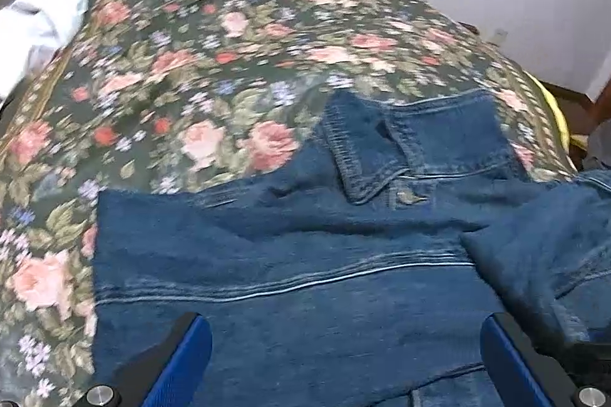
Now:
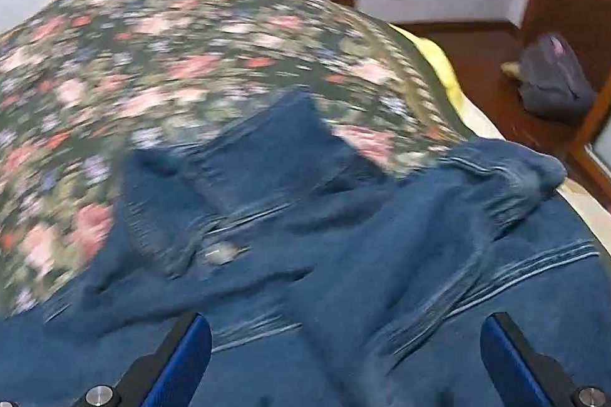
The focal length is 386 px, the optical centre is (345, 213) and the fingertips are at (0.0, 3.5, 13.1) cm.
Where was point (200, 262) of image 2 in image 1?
[390, 197]
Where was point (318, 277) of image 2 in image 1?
[497, 231]
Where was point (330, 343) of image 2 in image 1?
[513, 276]
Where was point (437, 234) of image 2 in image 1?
[579, 223]
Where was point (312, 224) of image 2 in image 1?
[478, 196]
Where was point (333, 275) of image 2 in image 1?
[510, 232]
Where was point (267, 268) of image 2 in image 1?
[450, 216]
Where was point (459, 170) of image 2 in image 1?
[592, 187]
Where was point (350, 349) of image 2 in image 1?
[528, 282]
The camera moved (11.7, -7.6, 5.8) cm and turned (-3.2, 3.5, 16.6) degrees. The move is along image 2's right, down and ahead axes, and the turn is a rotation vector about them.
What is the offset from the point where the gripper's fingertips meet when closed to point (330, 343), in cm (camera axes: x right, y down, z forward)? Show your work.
In image 1: (513, 276)
Lens distortion: too large to triangulate
Estimated depth ≈ 21.5 cm
Right of the camera ≈ -0.9 cm
Down from the camera ≈ 7.5 cm
From the fingertips = (right, down, depth) − fingertips = (-0.9, 7.5, 21.5) − (0.0, 3.5, 13.1) = (-0.9, 4.0, 8.4) cm
Between the fingers? no
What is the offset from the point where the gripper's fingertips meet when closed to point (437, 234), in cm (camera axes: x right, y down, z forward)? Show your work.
In image 1: (579, 223)
Lens distortion: too large to triangulate
Estimated depth ≈ 23.1 cm
Right of the camera = (x − centre x) × depth ÷ focal length = (437 − 345) × 23.1 ÷ 386 = 5.5 cm
Down from the camera = (y − centre y) × depth ÷ focal length = (234 − 213) × 23.1 ÷ 386 = 1.3 cm
From the fingertips = (right, down, depth) − fingertips = (5.5, 1.3, 23.1) − (0.0, 3.5, 13.1) = (5.5, -2.2, 10.0) cm
Between the fingers? no
